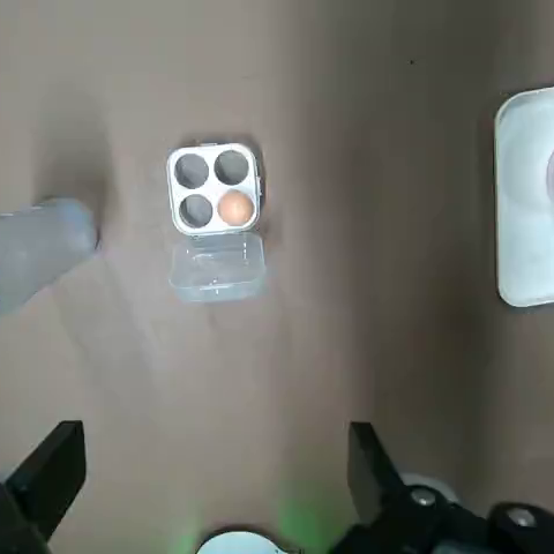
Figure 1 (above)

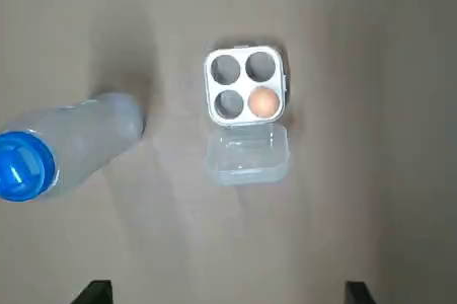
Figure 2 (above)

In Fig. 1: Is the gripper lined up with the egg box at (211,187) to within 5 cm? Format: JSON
{"answer": false}
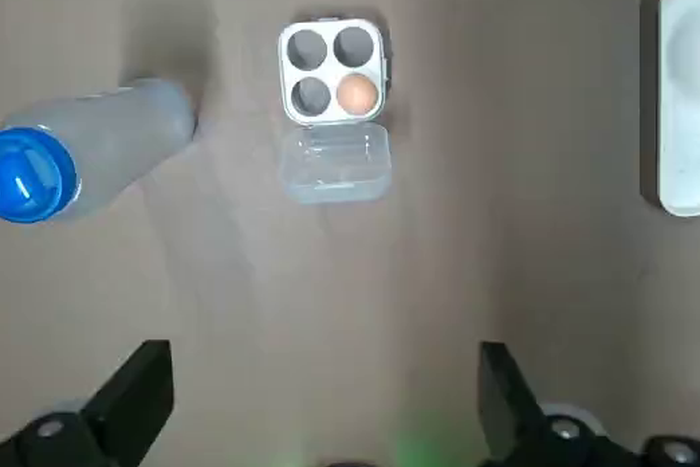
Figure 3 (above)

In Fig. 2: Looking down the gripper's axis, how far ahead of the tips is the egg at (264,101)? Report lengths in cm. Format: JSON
{"answer_cm": 36.6}
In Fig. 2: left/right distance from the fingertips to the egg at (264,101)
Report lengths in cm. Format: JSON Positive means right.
{"right_cm": 1.9}
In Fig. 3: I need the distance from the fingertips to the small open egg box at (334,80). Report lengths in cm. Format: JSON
{"answer_cm": 39.7}
